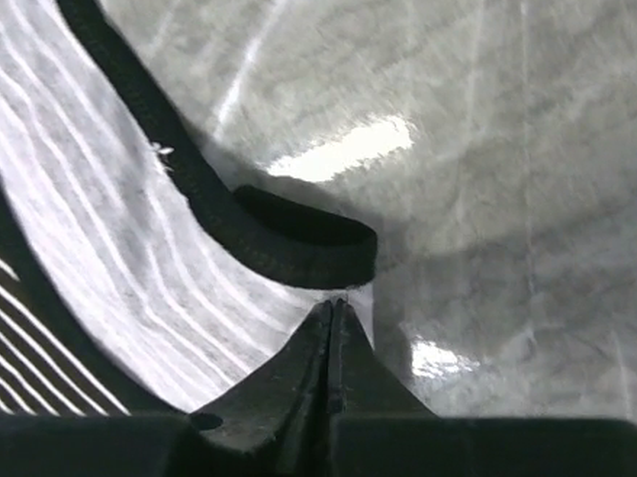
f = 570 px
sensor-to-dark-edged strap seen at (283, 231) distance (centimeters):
17.1
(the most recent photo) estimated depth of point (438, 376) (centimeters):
16.6
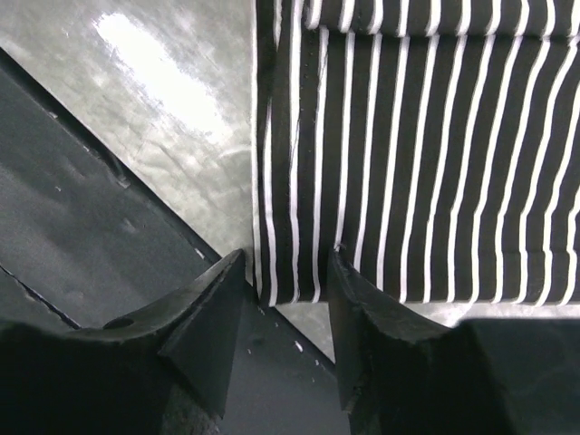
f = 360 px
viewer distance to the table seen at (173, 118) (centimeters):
13.2
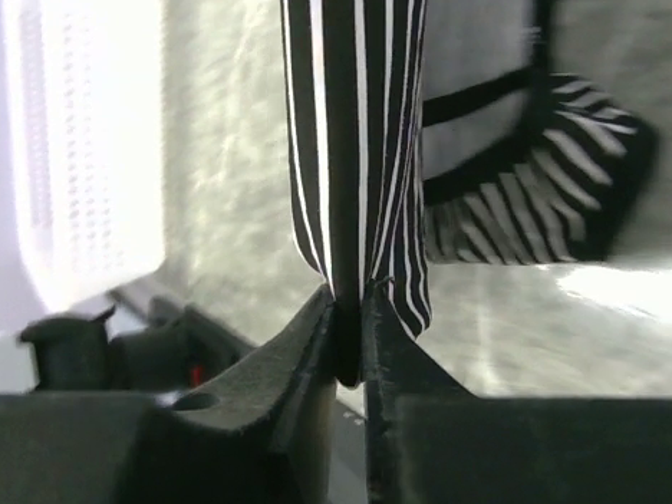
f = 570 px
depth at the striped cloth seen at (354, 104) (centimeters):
12.8
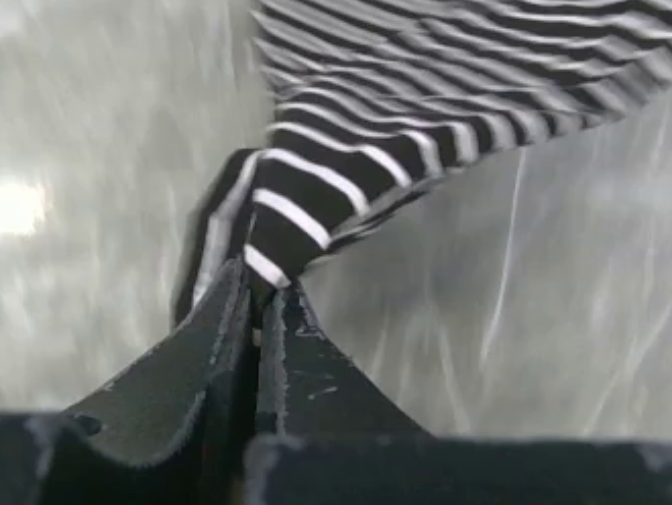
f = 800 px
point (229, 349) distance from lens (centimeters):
10.3
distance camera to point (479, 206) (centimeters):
38.1
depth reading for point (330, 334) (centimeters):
35.4
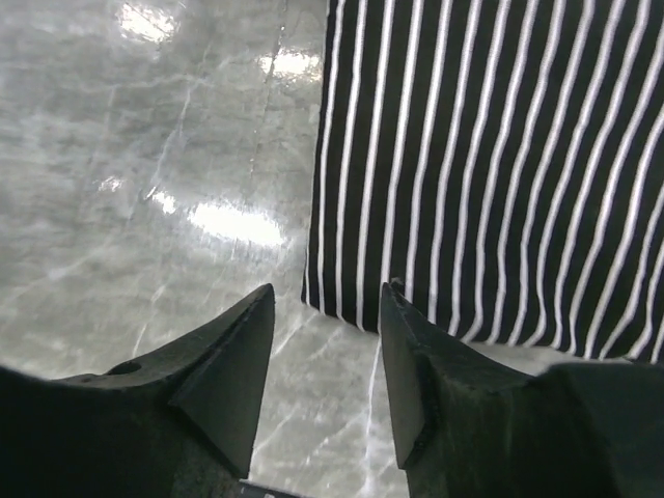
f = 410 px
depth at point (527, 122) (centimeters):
17.0
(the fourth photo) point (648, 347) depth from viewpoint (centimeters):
39.8
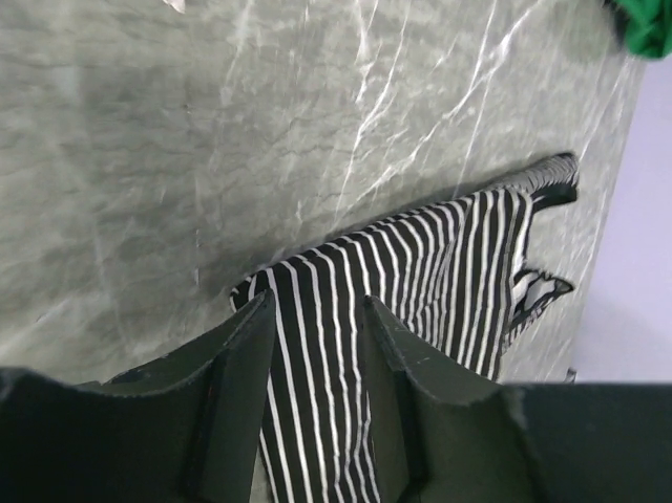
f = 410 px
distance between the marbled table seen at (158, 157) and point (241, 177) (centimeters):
3.5
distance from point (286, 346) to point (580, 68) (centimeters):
37.9
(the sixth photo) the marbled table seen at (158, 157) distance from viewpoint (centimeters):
15.0
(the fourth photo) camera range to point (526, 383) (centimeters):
37.8
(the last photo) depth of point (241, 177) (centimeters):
17.5
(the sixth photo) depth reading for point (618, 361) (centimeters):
61.6
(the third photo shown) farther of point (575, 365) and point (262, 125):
point (262, 125)
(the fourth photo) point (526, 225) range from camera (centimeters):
38.7
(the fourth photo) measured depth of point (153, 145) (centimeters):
34.0
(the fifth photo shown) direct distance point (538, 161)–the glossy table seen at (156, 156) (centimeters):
17.0
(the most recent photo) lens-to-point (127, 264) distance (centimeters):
15.3
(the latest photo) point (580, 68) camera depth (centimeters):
38.0
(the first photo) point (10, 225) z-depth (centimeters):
21.3
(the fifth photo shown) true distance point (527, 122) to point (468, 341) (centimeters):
10.2
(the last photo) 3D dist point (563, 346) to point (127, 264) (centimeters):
61.5
